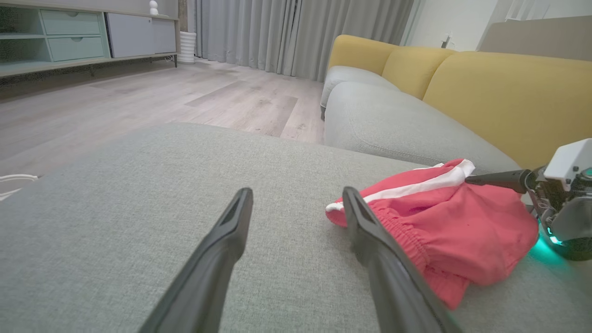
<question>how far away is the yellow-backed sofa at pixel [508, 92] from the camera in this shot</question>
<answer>About 0.83 metres</answer>
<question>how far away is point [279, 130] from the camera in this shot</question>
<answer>About 1.46 metres</answer>
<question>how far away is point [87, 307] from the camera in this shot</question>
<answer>About 0.14 metres</answer>
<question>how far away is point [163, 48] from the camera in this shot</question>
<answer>About 2.23 metres</answer>
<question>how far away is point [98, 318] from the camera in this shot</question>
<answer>About 0.14 metres</answer>
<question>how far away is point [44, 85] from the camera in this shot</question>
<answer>About 1.42 metres</answer>
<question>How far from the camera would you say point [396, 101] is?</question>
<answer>About 1.03 metres</answer>
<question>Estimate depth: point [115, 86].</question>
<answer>About 1.64 metres</answer>
